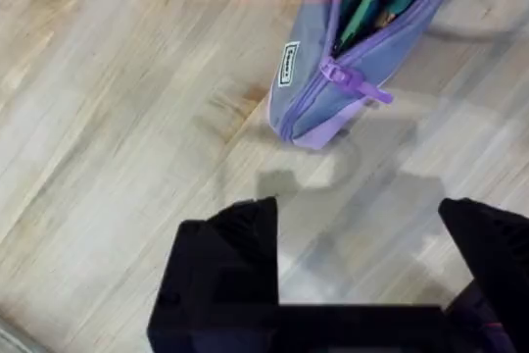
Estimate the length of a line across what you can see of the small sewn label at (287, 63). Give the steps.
Physical span ~ 4.0 cm
Edges: (283, 85), (292, 42)
Apparent span = sqrt((292 - 283)**2 + (85 - 42)**2) = 44 px
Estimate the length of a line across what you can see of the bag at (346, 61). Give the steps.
Physical span ~ 9.2 cm
Edges: (291, 34), (384, 81)
Apparent span = sqrt((384 - 291)**2 + (81 - 34)**2) = 104 px
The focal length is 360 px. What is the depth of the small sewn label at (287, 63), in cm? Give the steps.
Depth = focal length * physical span / apparent span = 360 * 4.0 / 44 = 32.7 cm
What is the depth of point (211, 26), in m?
0.378
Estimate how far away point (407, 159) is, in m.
0.367
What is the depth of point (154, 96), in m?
0.390
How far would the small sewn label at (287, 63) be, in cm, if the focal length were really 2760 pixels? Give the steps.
Depth = focal length * physical span / apparent span = 2760 * 4.0 / 44 = 250.9 cm
